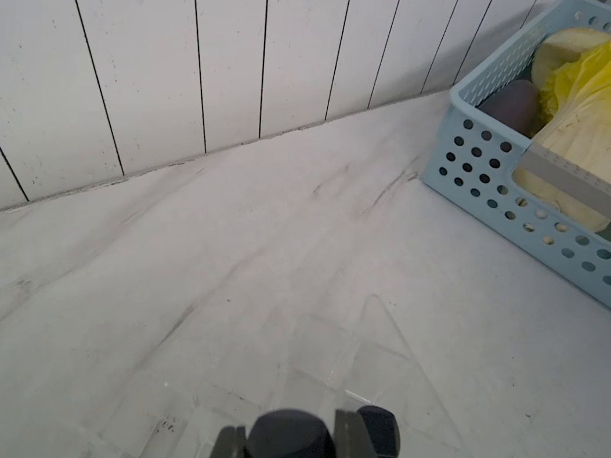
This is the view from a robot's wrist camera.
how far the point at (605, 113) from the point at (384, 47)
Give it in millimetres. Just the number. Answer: 185
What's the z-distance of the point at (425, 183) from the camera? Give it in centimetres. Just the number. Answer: 35.2
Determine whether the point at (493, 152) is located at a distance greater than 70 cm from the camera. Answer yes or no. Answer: no
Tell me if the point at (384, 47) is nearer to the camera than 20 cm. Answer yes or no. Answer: no
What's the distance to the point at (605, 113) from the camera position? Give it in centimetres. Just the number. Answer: 31.2
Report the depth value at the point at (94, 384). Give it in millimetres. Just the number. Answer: 210
